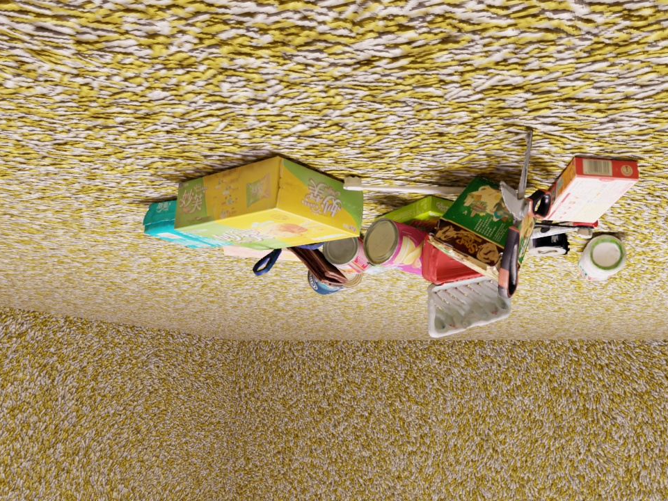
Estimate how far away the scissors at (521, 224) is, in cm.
73.1
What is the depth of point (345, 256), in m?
1.088
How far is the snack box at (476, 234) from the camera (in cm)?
83.2
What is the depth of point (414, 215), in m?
0.963
